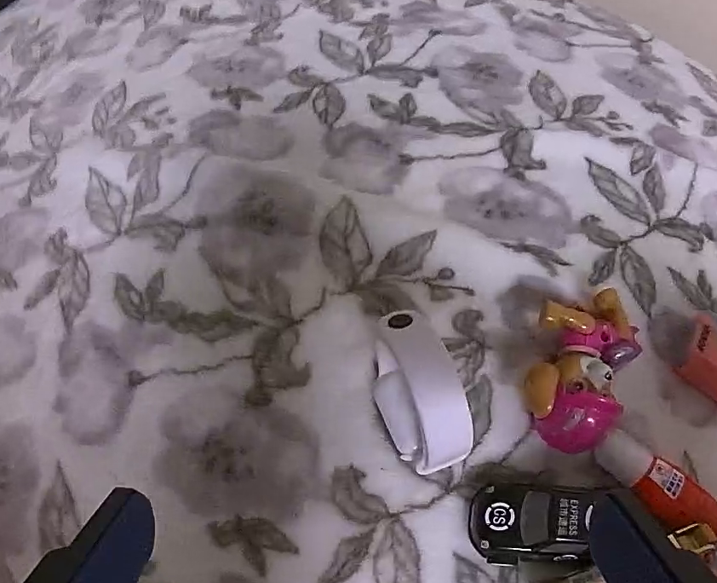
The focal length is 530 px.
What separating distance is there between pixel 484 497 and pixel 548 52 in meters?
0.328

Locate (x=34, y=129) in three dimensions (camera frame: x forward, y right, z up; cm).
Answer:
(32.3, -23.9, 12.6)

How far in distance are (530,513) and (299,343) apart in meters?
0.126

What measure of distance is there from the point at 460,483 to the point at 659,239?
187mm

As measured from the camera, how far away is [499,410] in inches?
8.83

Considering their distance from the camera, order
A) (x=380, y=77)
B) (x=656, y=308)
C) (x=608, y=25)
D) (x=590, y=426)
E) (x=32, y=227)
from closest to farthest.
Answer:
(x=590, y=426)
(x=656, y=308)
(x=32, y=227)
(x=380, y=77)
(x=608, y=25)

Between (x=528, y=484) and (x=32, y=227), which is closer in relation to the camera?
(x=528, y=484)

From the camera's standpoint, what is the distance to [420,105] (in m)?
0.320

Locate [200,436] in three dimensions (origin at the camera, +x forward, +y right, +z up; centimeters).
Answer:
(21.8, -7.0, -6.3)

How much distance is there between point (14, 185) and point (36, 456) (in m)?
0.192

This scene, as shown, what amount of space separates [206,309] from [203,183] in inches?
3.06

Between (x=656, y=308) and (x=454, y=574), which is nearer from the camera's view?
(x=454, y=574)

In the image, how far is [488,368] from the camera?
23.4 centimetres

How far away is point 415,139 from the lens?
30.5 cm

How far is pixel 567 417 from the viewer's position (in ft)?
0.626

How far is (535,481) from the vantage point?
0.208m

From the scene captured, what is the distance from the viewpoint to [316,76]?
33.6cm

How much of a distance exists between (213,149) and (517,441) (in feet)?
0.772

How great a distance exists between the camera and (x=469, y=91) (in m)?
0.329

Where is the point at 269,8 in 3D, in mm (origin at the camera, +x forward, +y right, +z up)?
(384, -73, 234)

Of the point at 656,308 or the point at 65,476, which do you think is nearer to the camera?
the point at 65,476

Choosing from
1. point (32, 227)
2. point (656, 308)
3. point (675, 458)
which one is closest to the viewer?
point (675, 458)

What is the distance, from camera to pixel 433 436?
18.2 cm
